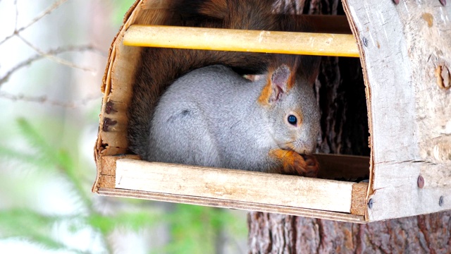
Measure longest side of the wooden plank seen at [232, 204]. In cm, please. No need to be exact. Return JSON. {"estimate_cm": 23}
Whats the length of the wooden perch rod seen at [242, 39]
In cm, please. No need to be exact. Return JSON. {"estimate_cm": 21}
Longest visible extent of the wooden ledge seen at [234, 188] in cm? No need to be exact. Return JSON. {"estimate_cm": 23}
How wide does the hand have to open to take the wooden perch rod seen at [242, 39] in cm? No need to be exact. Return JSON. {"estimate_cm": 2}
depth from camera for the wooden plank seen at [232, 204]
In cm, please. No need to be exact. Return JSON. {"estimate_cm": 81}
What's the length of the vector from the wooden ledge seen at [234, 188] to the wooden perch rod seen at [242, 39] in cm? No need to be exact. Return JSON. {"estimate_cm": 14}
